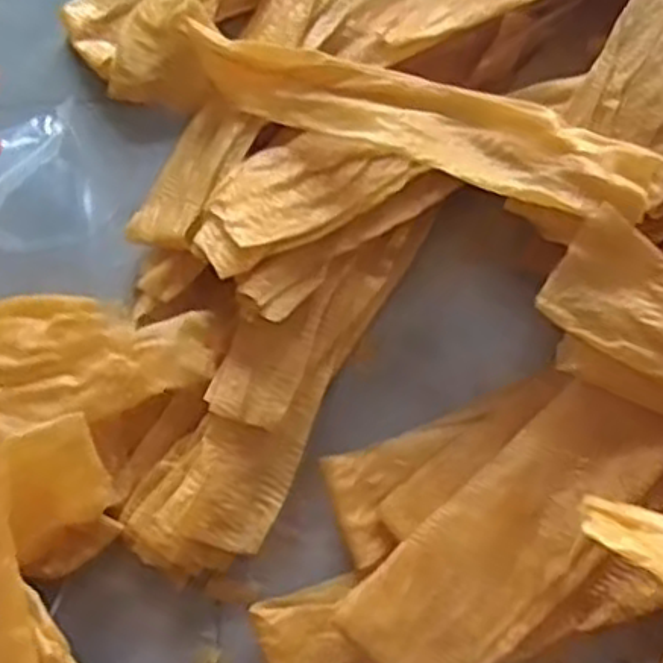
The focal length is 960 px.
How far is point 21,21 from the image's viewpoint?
792 millimetres

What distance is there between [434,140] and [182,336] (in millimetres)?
210

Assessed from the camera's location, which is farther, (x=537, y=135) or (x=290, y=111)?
(x=290, y=111)

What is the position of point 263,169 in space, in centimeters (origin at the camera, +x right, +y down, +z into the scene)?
(-4.6, -11.0, 64.8)

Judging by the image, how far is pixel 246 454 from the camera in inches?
24.76

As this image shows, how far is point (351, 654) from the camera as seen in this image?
611 millimetres

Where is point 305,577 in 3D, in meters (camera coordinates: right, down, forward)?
(-0.017, 0.167, 0.657)

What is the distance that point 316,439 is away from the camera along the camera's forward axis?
66.9 centimetres

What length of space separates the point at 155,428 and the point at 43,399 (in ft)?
0.245

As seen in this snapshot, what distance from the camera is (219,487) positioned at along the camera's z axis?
0.619 metres

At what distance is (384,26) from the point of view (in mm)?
673

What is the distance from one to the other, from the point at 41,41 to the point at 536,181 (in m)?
0.421

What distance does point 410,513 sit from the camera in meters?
0.622

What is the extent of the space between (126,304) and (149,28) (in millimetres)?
212

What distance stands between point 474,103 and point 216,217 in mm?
182

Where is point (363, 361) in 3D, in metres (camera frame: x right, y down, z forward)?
(0.023, 0.021, 0.683)

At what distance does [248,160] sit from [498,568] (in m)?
0.316

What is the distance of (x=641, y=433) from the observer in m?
0.608

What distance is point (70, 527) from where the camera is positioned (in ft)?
2.021
